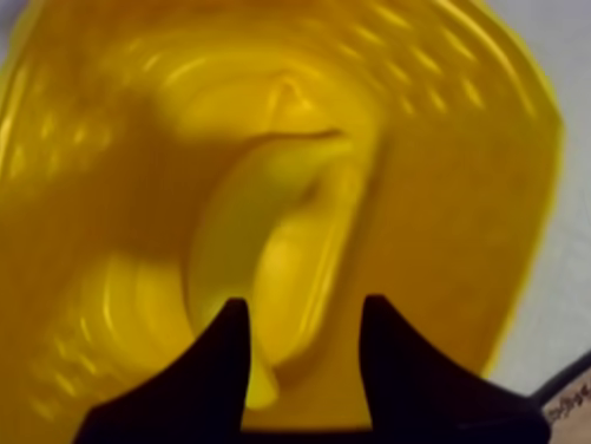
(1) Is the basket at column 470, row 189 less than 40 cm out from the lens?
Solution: yes
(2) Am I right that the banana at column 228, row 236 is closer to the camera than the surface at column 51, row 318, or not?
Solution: no
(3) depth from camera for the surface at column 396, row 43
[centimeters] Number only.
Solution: 17.4
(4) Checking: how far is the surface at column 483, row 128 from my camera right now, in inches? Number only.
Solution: 6.7
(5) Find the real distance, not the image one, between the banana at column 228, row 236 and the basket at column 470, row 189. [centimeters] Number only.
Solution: 12.3
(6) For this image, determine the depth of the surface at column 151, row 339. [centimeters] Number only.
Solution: 24.1
